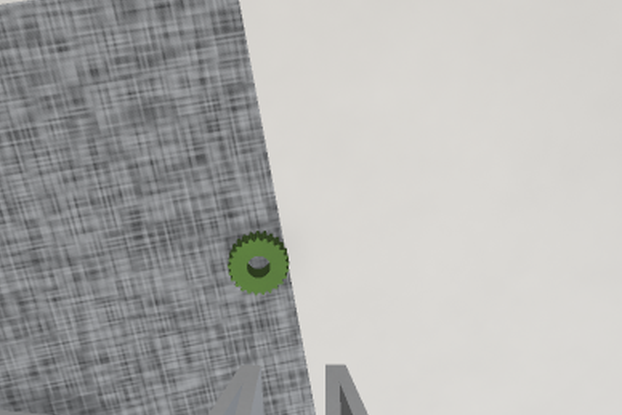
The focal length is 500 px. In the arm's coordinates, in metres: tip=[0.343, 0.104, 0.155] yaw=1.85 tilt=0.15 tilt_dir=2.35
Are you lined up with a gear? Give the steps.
Gear: at (254, 274)
Where the gripper would land: (271, 174)
Error right in the image: about -0.013 m
Error up in the image: about -0.061 m
Image right, in the arm's axes = (cos(yaw), sin(yaw)) = (cos(1.85), sin(1.85)) = (-0.276, 0.961)
Image up, in the arm's axes = (-sin(yaw), cos(yaw)) = (-0.961, -0.276)
Move = error right * image right + error up * image up = -0.013 * (-0.276, 0.961) + (-0.061) * (-0.961, -0.276) = (0.062, 0.004) m
New position = tip + move = (0.343, 0.104) + (0.062, 0.004) = (0.405, 0.108) m
Length of the move = sqrt(0.062^2 + 0.004^2) = 0.062 m
Lined up (within 0.02 m)? 0.062 >= 0.02, so no
